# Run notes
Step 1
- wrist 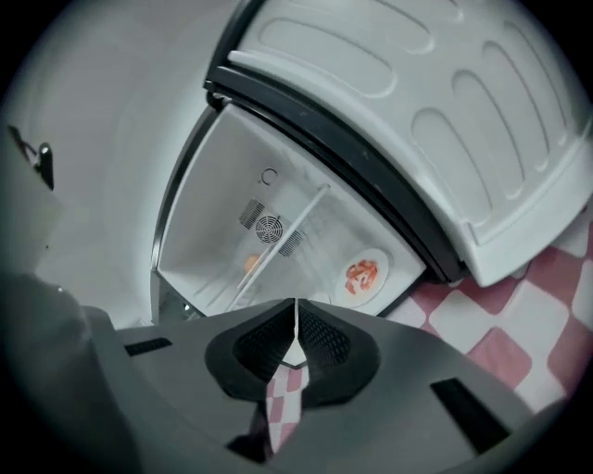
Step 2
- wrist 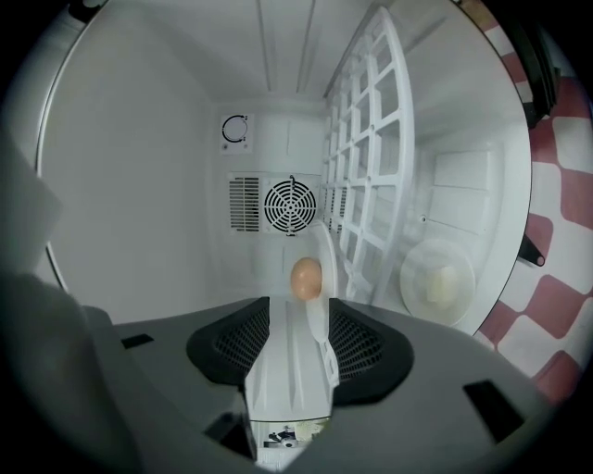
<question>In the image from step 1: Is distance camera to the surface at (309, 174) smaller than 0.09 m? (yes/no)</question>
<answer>no</answer>
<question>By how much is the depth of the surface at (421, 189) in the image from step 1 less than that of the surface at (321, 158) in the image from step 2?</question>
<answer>0.094 m</answer>
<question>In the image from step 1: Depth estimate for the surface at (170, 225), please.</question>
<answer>approximately 0.212 m</answer>
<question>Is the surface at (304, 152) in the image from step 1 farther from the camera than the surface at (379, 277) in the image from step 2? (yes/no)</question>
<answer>yes</answer>
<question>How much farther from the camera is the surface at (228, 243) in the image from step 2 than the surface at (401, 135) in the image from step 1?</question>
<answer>0.135 m</answer>
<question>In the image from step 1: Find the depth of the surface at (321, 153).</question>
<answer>approximately 0.128 m</answer>
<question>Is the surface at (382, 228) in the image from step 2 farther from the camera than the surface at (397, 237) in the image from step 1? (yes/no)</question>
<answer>yes</answer>
